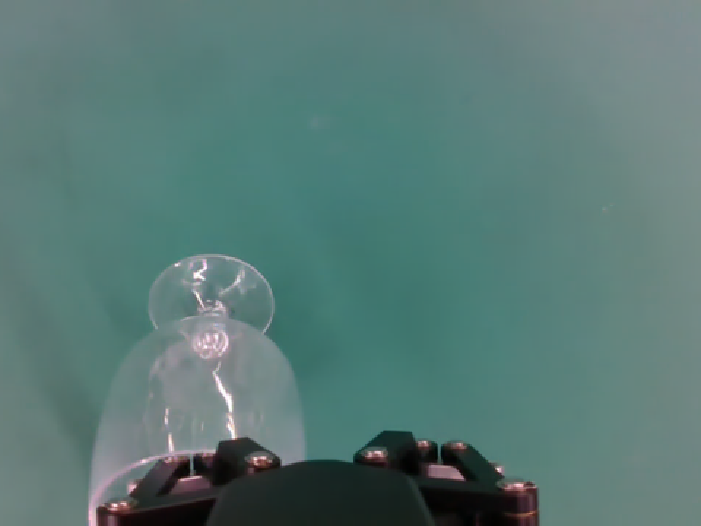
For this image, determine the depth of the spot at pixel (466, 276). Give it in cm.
41.1

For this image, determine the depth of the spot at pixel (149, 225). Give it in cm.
37.6

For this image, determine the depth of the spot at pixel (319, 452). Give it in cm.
38.2

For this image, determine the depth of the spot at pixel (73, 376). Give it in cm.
35.9

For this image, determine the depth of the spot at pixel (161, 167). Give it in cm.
38.1

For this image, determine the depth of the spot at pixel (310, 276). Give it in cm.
39.2

